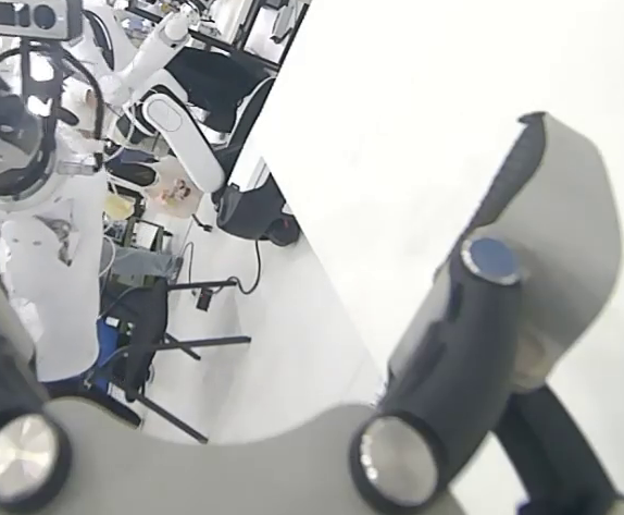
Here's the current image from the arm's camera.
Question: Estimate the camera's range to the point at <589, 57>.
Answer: 0.247 m.

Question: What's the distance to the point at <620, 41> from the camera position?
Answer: 0.235 m.

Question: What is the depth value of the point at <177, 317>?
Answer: 3.990 m.

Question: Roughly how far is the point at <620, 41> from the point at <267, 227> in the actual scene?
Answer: 2.159 m.

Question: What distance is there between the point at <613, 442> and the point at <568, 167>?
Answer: 0.151 m.

